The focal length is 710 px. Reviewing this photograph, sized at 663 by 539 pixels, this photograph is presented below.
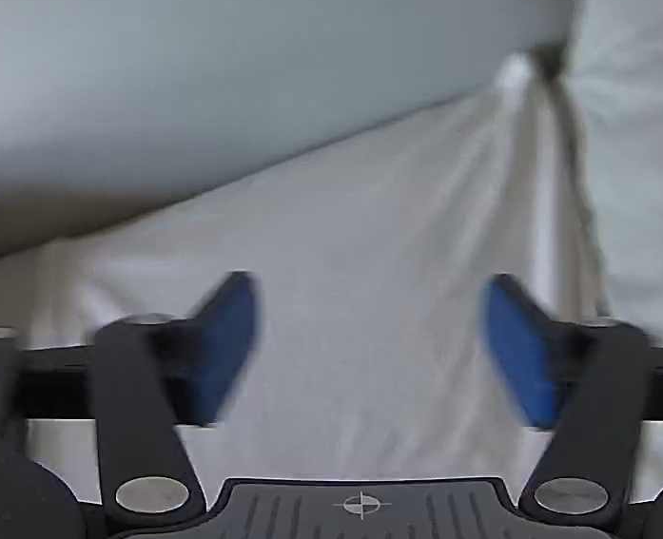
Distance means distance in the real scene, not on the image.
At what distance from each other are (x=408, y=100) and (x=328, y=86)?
5.8 centimetres

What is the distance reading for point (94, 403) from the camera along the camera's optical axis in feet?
0.261

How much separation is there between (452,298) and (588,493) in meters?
0.375

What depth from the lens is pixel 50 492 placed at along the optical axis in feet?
0.205

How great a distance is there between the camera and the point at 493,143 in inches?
18.37

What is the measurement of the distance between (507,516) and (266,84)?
1.550 ft

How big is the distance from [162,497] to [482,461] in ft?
1.080

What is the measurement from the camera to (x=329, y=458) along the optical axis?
1.358 feet

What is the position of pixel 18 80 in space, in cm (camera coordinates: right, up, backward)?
(-28.1, 15.8, -57.1)

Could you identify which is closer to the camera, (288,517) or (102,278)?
(288,517)

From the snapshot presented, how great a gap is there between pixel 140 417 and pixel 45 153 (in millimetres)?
589

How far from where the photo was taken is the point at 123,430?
7.4cm

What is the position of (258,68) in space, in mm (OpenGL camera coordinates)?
(-54, 144, -496)

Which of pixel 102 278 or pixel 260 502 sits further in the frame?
pixel 102 278

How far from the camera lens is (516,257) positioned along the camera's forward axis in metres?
0.426

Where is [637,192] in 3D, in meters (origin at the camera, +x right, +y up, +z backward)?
(0.169, 0.039, -0.366)

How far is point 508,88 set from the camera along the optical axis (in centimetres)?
44.9

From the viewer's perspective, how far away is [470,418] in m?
0.385

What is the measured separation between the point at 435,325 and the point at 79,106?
35.0 cm

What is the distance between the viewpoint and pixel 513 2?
41.7 centimetres
